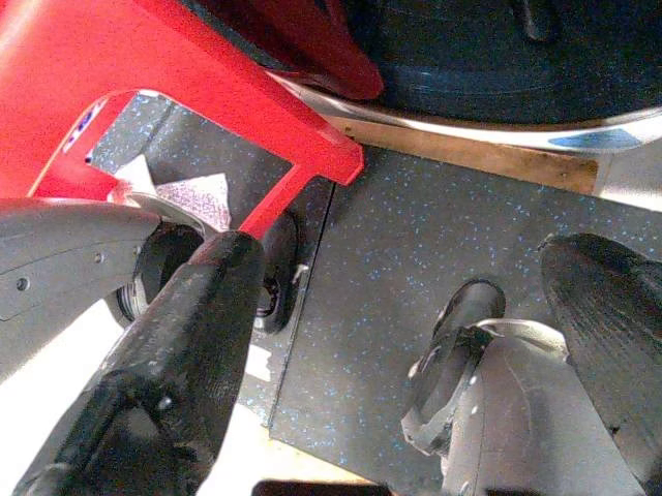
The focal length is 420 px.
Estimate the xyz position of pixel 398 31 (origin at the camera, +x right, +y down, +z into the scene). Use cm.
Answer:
(8.3, -26.6, 52.6)

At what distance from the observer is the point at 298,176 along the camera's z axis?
0.515 m

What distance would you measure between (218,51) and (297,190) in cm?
23.5

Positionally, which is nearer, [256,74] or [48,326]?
[48,326]

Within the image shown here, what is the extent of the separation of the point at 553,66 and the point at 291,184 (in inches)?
12.73

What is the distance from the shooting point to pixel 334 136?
535mm

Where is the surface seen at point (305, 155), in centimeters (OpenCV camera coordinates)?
(-3.2, -10.2, 49.4)

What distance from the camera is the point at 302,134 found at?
1.512 feet

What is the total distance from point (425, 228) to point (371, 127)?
0.186 meters

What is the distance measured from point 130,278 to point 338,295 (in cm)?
37.9

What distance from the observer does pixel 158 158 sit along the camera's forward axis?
0.710m

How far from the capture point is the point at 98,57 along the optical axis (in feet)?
0.839

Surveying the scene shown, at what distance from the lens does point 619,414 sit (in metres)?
0.072

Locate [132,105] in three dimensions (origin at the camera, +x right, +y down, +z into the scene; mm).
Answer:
(-351, -239, 730)

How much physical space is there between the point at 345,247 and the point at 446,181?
6.78 inches

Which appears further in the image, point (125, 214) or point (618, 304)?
point (125, 214)

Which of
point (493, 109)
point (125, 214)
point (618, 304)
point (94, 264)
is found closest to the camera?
point (618, 304)

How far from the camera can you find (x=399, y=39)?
20.83 inches

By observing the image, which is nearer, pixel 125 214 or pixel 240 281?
pixel 240 281

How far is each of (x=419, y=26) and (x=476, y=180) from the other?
0.214 metres

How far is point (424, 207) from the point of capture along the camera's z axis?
0.597 m

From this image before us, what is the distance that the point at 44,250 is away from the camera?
8.27 inches

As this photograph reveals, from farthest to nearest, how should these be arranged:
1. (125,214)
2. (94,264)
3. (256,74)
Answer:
(256,74)
(125,214)
(94,264)
